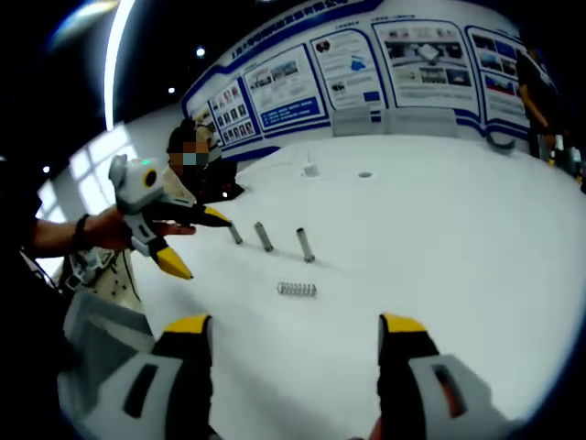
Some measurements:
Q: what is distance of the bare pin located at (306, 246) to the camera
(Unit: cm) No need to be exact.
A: 27
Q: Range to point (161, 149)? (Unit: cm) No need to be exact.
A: 332
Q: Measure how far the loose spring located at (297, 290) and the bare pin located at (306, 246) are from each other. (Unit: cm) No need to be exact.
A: 6
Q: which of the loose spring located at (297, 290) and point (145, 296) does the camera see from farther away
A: point (145, 296)
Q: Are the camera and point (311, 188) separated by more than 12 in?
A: Yes.
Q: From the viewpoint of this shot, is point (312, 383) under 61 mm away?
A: No.
